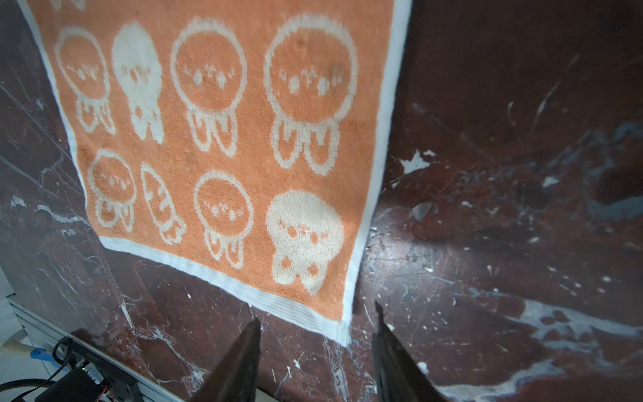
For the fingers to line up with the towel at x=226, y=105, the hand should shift 0.05 meters left.
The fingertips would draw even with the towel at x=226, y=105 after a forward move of 0.08 meters.
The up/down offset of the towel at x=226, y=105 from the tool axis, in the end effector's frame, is 0.08 meters up.
